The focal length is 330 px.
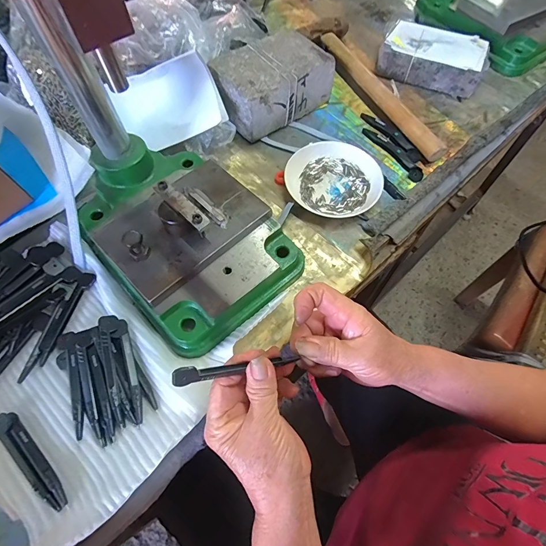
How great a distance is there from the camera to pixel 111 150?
35.5 cm

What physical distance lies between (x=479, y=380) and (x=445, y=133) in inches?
13.77

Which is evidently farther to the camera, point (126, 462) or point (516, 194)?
point (516, 194)

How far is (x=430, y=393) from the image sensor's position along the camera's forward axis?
0.290m

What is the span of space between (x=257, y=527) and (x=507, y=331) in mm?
454

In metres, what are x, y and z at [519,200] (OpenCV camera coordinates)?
(0.813, -0.238, 1.062)

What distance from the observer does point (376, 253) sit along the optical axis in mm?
387

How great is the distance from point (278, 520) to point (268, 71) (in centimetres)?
47.5

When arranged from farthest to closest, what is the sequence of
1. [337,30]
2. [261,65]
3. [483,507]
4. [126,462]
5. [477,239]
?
[477,239] → [337,30] → [261,65] → [126,462] → [483,507]

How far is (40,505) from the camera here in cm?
26.2

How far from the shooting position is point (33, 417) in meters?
0.296

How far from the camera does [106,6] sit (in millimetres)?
171

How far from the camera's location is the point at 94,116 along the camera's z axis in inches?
12.84

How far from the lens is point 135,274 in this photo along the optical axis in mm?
308

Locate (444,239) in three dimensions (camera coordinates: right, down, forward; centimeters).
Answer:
(53.6, -10.4, 101.0)

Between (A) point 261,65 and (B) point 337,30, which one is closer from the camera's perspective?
(A) point 261,65

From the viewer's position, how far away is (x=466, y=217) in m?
1.037

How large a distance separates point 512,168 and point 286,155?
1044 mm

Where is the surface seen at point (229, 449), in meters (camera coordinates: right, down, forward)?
(-0.031, 0.126, 0.235)

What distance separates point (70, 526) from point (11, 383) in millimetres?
139

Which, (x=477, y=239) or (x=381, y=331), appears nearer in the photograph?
(x=381, y=331)

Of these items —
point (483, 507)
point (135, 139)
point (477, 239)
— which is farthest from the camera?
point (477, 239)

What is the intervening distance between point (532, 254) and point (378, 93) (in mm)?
372
